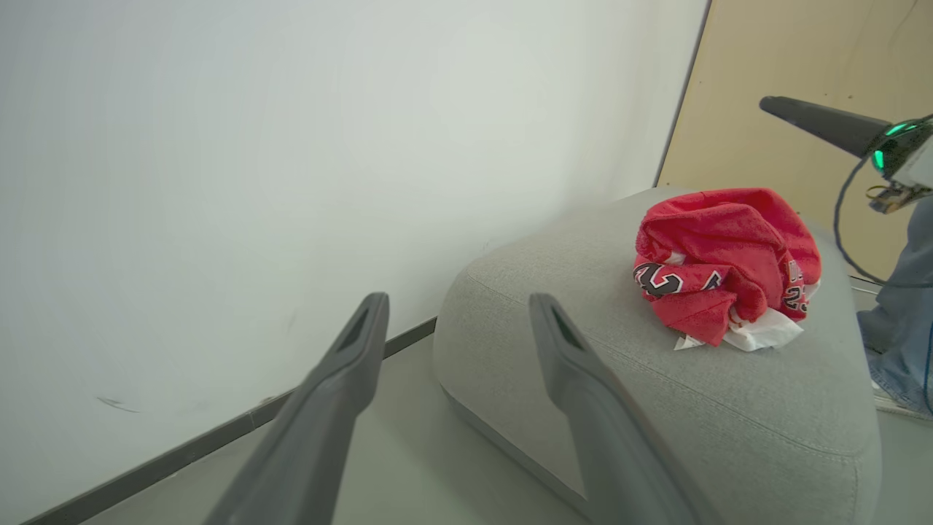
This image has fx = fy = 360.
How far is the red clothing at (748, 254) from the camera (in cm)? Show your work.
Physical size ≈ 19.2 cm
Edges: (642, 287), (810, 236)
Apparent size = √((810 - 642)² + (287 - 236)²) = 176 px
Depth = focal length · physical size / apparent size = 360 · 19.2 / 176 = 39.3 cm
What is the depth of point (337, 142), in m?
0.623
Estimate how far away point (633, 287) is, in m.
0.521
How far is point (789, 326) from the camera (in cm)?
39.4
